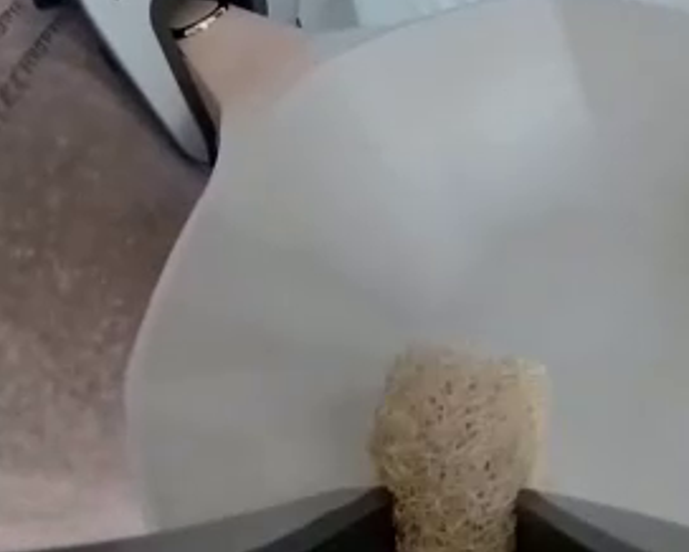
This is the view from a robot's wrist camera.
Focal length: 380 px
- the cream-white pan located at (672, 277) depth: 13.5 centimeters.
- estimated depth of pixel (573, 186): 17.3 centimeters.
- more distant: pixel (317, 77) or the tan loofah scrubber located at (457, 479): Pixel (317, 77).
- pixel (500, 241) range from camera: 18.3 centimeters.
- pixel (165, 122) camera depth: 17.4 centimeters.
